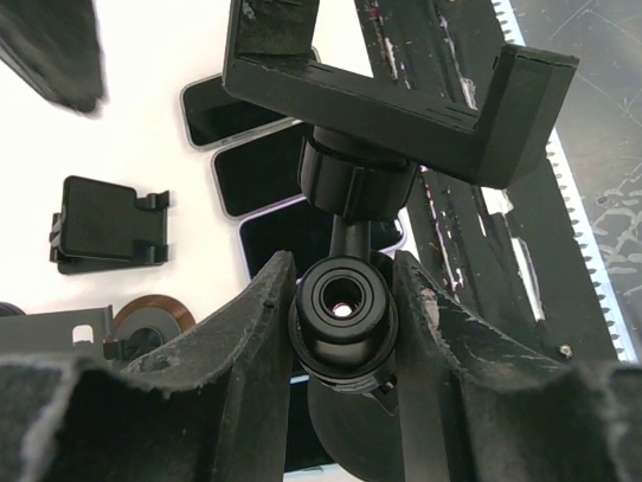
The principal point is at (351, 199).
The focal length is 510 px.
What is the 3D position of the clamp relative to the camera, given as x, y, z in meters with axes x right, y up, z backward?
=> (0.009, 0.017, -0.095)
